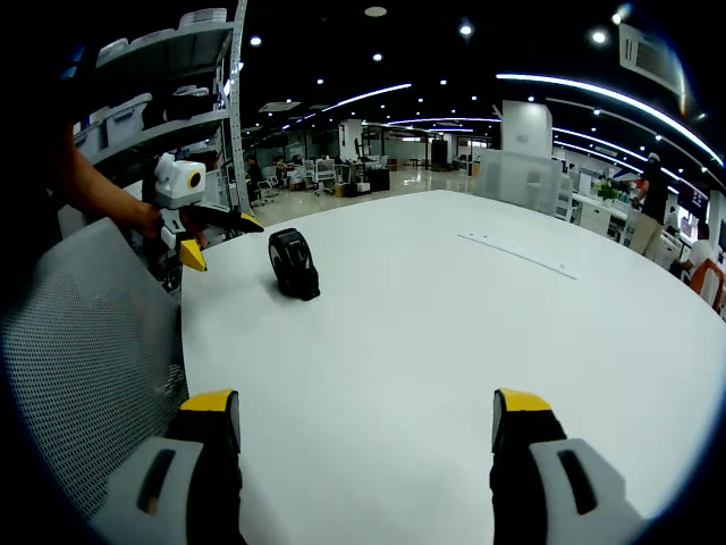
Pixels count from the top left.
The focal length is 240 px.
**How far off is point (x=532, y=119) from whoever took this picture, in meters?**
3.566

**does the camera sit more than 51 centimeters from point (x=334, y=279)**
No.

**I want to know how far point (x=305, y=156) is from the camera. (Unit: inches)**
214.1

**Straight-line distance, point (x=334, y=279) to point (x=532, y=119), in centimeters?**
620.7

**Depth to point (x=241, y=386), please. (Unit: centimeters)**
19.8

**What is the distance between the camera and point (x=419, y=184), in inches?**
186.6

